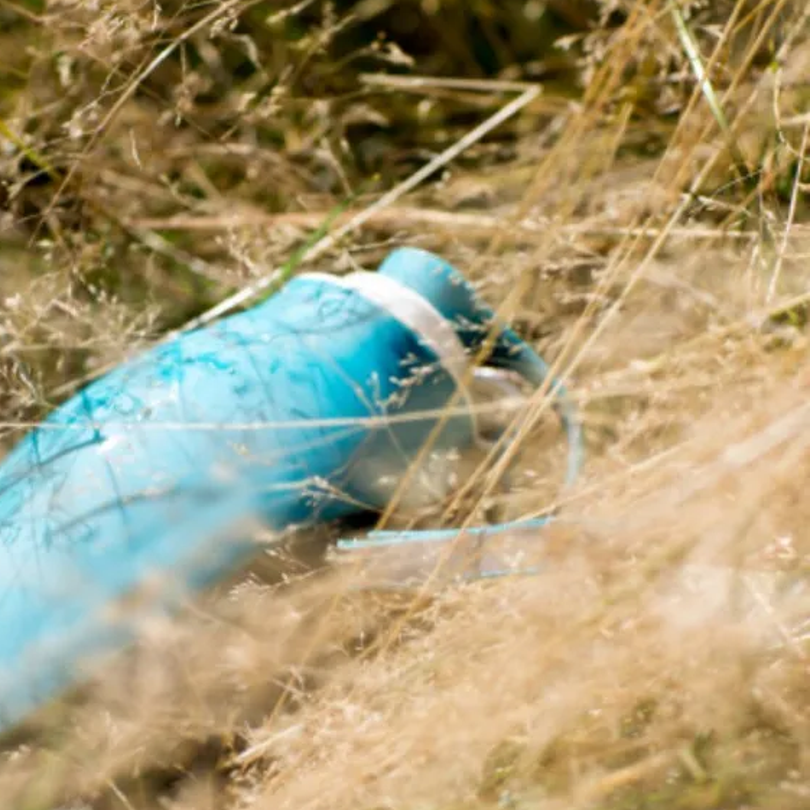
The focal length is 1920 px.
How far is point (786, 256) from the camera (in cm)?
52.5
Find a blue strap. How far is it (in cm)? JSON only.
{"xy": [490, 537], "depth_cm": 51.7}
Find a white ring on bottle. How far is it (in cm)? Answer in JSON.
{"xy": [406, 314], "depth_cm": 54.3}
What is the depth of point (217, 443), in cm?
52.9
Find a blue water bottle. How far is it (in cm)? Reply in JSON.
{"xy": [166, 497], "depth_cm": 52.4}
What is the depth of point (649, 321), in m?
0.575
